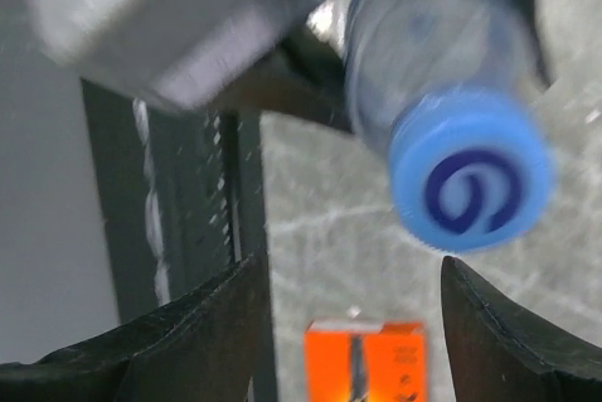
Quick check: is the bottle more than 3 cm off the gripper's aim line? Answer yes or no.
yes
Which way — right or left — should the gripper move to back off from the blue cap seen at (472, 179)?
left
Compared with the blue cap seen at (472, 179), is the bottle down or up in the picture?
up
